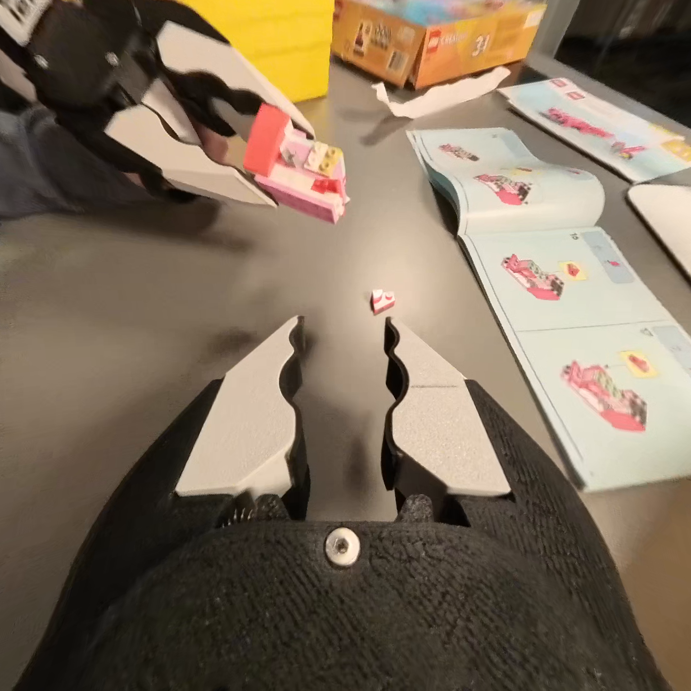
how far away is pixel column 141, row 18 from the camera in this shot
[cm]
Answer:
16.4 cm.
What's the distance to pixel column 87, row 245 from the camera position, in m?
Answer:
0.233 m.
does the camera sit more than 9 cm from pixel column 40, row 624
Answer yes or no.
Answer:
Yes.
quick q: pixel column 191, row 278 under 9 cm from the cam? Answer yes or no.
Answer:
No.
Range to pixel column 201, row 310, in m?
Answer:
0.203 m.
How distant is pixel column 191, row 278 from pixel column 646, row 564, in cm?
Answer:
30.7 cm.
